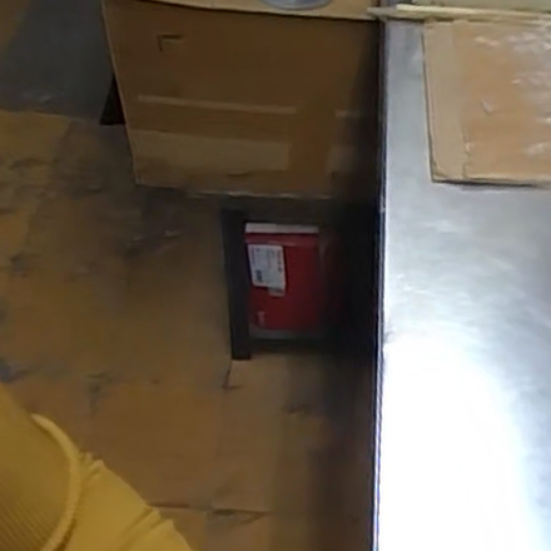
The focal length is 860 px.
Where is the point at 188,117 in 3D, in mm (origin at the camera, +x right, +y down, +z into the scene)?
(-104, -192, 1041)

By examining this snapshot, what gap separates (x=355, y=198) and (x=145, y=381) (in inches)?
20.79

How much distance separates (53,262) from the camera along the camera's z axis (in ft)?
5.39

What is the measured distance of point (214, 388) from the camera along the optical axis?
143.3cm

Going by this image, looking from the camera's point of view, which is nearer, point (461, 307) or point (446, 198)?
point (461, 307)

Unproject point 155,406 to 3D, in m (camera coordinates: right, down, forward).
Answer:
(-0.190, 0.208, 1.413)

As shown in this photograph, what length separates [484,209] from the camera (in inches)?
23.94

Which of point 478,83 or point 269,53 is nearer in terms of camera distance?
point 478,83

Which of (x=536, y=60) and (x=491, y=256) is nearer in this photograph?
(x=491, y=256)

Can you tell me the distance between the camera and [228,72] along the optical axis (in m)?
0.98

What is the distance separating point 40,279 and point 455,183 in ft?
3.75

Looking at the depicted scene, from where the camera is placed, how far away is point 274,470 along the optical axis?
1.34 m

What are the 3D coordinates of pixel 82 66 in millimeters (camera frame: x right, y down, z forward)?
(-451, -490, 2033)

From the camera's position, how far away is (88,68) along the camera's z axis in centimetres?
202.7

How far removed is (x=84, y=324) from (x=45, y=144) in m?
0.46

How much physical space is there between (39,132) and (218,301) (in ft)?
1.94

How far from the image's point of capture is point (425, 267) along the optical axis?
1.903 feet

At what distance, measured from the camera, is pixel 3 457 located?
1.099 feet

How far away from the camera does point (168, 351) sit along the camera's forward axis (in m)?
1.50

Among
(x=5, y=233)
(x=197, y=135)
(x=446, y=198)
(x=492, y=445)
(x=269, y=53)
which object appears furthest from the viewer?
(x=5, y=233)

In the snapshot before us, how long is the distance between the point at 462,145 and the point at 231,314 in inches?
35.05

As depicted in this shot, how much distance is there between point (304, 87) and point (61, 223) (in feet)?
2.85

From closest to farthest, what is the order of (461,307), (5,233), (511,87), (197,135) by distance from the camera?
(461,307) → (511,87) → (197,135) → (5,233)
